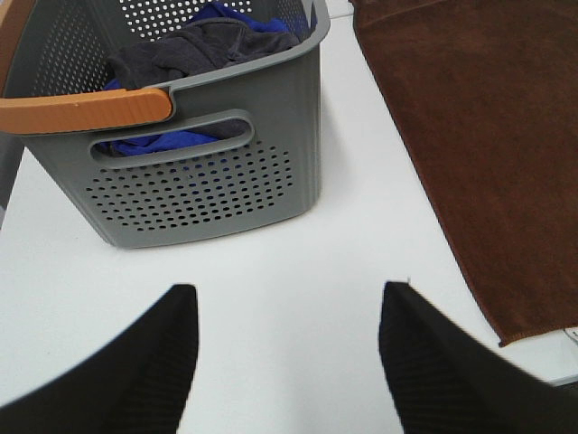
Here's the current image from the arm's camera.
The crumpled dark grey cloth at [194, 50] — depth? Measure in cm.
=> 45.8
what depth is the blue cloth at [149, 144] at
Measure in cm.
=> 35.7
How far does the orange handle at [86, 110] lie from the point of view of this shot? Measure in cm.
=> 29.2
